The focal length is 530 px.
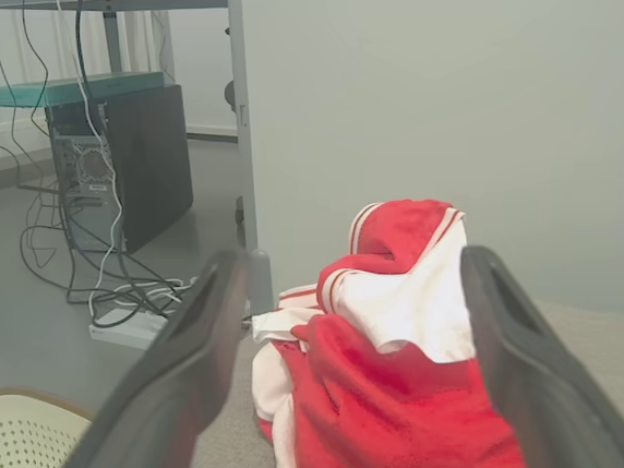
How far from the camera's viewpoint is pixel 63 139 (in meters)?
1.442

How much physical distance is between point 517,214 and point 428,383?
1.697 ft

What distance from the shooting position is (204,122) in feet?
8.624

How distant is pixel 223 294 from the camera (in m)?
0.090

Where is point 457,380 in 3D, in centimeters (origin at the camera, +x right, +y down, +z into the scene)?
(7.7, 7.6, 27.6)

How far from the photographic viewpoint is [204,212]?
1928 mm

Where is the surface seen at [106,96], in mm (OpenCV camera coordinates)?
(-523, -356, 1414)

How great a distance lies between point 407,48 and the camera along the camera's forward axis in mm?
729

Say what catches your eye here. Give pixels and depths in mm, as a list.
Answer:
- garment [396,396]: 272 mm

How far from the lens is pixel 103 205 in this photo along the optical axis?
1517 millimetres

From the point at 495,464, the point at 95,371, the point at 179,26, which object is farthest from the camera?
the point at 179,26

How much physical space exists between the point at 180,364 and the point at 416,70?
719 mm

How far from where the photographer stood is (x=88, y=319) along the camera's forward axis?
49.12 inches

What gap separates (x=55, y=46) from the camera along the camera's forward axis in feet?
7.143

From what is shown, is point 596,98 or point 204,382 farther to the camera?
point 596,98

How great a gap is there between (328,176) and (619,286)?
451 millimetres

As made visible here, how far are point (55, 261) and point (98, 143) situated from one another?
374 mm

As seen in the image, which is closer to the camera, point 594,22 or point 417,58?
point 594,22
